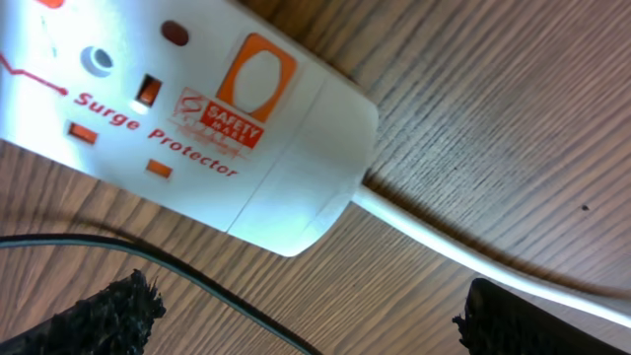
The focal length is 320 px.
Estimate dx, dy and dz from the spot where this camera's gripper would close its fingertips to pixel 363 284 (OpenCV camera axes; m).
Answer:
(0.028, 0.024, 0.079)

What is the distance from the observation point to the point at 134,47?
0.080 m

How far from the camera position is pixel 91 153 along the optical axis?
3.61 inches

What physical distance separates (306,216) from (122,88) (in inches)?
2.65

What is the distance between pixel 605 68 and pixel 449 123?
0.207 feet

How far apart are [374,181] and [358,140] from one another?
4.3 cm

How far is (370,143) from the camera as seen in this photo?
0.103 m

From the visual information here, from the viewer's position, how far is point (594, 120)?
136 millimetres

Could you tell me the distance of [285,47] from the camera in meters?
0.090

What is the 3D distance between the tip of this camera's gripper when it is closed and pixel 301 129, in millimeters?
49

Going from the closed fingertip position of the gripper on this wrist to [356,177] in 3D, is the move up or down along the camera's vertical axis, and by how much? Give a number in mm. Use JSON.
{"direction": "up", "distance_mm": 34}

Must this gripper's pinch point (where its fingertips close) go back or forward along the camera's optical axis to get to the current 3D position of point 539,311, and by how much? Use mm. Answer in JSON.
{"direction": "back", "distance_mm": 25}

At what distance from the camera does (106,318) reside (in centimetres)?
7.3

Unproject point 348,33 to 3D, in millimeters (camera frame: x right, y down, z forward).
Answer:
(12, -48, 108)

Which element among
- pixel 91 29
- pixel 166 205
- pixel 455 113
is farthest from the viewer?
pixel 455 113

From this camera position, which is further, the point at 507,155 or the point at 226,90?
the point at 507,155

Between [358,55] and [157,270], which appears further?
[157,270]

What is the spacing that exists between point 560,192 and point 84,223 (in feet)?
0.718

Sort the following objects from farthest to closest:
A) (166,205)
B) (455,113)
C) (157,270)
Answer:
(157,270)
(455,113)
(166,205)

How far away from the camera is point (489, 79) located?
121 millimetres

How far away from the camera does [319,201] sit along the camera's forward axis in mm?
110

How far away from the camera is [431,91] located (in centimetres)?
12.2

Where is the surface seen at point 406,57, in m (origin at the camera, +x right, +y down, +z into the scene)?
(0.034, -0.042, 0.114)

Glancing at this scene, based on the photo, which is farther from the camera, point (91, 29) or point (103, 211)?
point (103, 211)

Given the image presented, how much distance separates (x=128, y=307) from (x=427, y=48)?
0.122m

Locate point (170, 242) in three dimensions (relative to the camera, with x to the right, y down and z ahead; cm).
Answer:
(-6.5, 3.0, 14.5)

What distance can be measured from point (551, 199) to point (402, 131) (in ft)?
0.293
